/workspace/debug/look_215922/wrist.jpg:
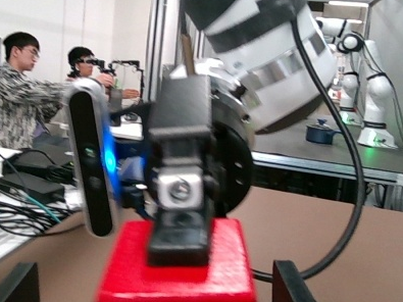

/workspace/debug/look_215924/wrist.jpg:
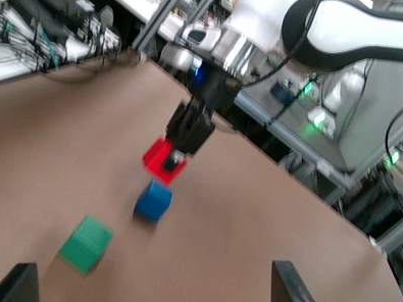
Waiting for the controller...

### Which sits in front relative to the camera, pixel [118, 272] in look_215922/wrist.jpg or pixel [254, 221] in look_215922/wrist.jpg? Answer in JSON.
{"estimate": "pixel [118, 272] in look_215922/wrist.jpg"}

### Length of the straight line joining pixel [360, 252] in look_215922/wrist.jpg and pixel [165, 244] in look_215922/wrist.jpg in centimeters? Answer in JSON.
{"estimate_cm": 88.5}

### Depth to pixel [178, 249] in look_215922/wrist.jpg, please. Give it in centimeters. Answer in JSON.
{"estimate_cm": 17.7}

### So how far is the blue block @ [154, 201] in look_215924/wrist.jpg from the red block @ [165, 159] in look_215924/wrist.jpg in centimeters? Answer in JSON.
{"estimate_cm": 15.2}

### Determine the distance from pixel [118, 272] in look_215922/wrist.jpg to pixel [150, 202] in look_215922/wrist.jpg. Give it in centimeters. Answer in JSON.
{"estimate_cm": 11.7}

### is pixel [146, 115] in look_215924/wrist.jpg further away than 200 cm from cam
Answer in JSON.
{"estimate": false}

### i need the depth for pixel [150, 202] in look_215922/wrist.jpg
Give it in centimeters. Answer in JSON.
{"estimate_cm": 29.2}

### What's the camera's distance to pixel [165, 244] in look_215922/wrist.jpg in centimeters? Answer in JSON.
{"estimate_cm": 17.9}

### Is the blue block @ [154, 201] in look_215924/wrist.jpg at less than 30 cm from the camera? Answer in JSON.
{"estimate": false}

